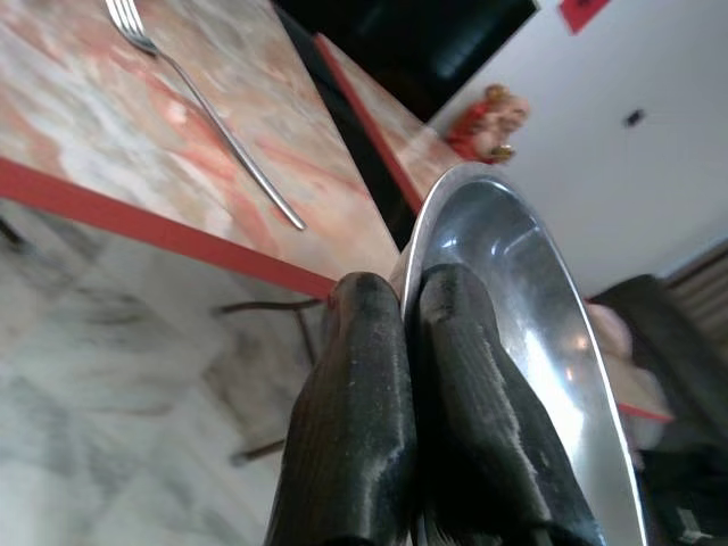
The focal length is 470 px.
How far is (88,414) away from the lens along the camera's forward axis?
84.0 centimetres

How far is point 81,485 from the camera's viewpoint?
30.48 inches

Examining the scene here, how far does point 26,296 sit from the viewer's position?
901mm

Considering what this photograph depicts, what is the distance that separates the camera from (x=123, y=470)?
2.691ft

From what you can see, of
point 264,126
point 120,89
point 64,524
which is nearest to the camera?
point 120,89

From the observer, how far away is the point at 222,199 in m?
0.27

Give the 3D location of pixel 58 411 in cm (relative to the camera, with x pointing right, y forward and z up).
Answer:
(-55.8, 81.4, -24.8)

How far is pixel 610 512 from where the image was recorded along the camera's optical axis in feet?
0.62

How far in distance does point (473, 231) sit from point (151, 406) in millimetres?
939

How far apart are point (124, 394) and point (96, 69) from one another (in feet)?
2.62

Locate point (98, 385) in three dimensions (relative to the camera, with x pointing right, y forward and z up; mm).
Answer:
(-527, 884, -218)

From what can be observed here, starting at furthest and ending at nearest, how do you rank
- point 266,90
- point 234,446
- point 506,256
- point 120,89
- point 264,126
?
1. point 234,446
2. point 266,90
3. point 264,126
4. point 120,89
5. point 506,256

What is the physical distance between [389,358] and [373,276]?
26 mm

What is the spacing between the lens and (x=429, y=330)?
74mm

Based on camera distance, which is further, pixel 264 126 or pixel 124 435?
pixel 124 435

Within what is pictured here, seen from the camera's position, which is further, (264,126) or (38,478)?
(38,478)

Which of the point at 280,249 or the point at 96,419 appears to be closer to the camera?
the point at 280,249

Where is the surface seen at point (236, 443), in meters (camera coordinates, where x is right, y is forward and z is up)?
(-0.296, 1.016, -0.378)

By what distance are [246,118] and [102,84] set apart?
131 mm

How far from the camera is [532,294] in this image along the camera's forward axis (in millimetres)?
211

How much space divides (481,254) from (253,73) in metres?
0.40

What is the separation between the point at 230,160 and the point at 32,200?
0.14 meters

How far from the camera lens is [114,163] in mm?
226
